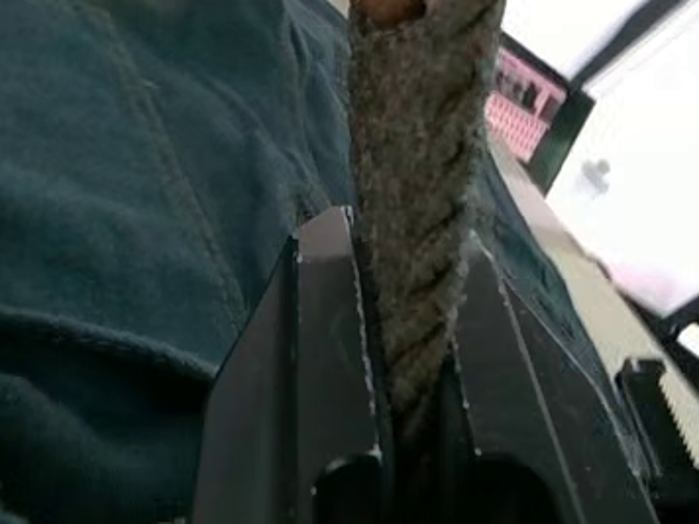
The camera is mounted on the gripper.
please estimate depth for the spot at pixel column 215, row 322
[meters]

About 0.219 m

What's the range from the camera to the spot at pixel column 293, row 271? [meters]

About 0.074 m

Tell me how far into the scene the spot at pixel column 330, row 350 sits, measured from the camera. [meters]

About 0.065 m

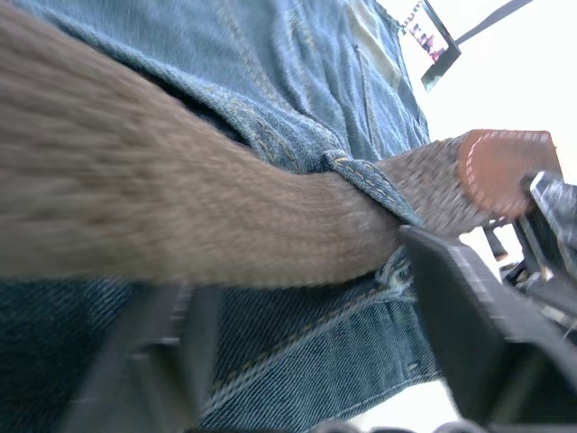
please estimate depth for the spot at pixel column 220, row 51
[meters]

About 0.149 m

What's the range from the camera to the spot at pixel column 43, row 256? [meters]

About 0.066 m

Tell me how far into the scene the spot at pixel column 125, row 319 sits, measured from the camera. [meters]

About 0.064 m

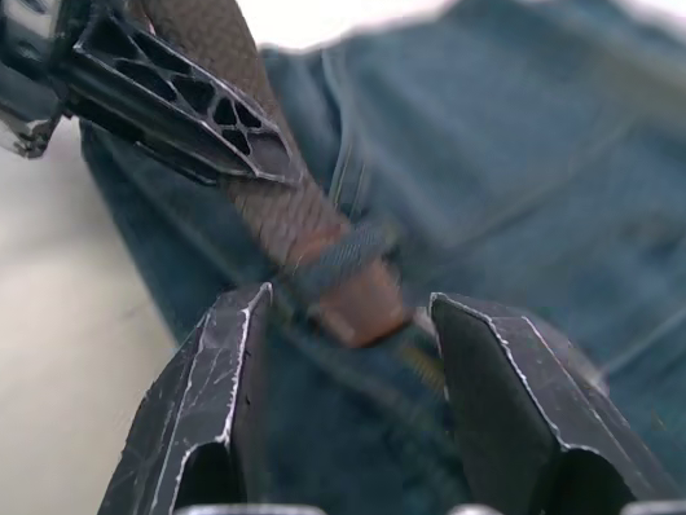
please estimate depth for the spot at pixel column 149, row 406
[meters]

About 0.065 m

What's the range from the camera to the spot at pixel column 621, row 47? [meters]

About 0.349 m

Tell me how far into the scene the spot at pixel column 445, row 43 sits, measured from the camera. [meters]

About 0.314 m

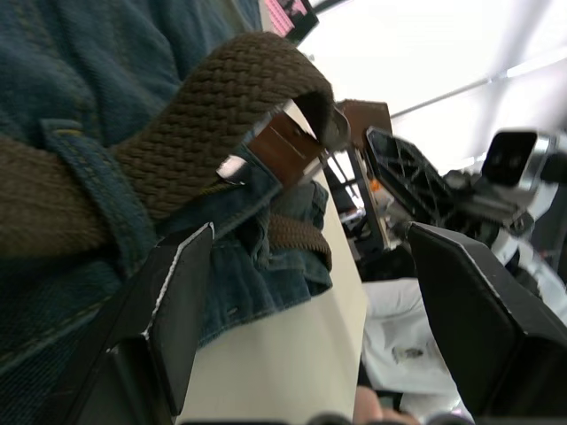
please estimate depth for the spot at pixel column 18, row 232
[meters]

About 0.075 m

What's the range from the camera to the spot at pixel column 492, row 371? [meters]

About 0.061 m

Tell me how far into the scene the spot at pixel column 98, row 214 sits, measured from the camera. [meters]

About 0.094 m

